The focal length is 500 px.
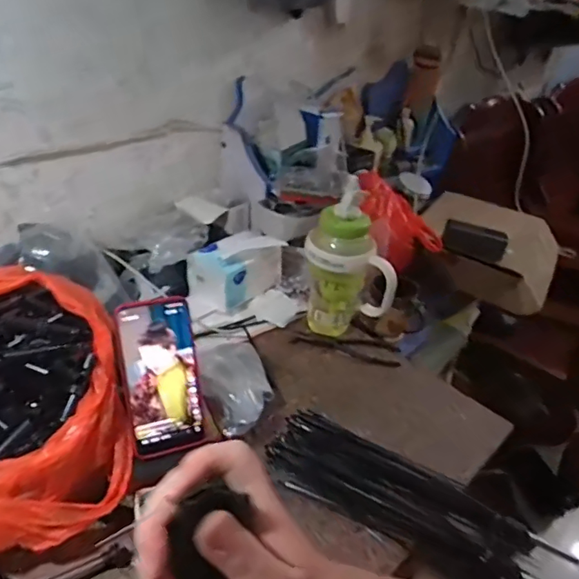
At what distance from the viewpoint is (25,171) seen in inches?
28.44

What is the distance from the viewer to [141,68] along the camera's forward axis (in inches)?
31.53

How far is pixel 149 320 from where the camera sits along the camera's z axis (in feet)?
1.723

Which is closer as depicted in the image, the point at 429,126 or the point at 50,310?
the point at 50,310

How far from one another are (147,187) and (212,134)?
0.538 feet

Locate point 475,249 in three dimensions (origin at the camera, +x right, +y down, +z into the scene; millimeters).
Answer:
(421, -90, 1125)

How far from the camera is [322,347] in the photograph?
32.13 inches

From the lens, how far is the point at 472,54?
1444mm

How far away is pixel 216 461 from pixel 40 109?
656 millimetres

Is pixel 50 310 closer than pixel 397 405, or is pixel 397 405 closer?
pixel 50 310

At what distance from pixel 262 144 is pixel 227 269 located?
32.0 centimetres

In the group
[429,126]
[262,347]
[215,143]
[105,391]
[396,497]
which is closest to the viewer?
[105,391]

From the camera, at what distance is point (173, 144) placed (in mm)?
904

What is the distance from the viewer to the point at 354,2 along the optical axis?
1.010 metres

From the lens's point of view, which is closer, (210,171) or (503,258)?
(210,171)

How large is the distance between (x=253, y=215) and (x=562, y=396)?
103.8 centimetres

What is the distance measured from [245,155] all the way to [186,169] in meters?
0.115

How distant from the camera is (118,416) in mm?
525

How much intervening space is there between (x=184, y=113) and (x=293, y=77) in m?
0.222

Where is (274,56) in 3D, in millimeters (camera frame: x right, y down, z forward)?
(-28, -430, 915)

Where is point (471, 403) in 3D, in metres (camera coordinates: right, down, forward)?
(0.262, 0.165, 0.719)

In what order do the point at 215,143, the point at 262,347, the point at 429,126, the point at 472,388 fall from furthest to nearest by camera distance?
the point at 472,388 → the point at 429,126 → the point at 215,143 → the point at 262,347

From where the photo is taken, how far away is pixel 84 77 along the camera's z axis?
29.03 inches
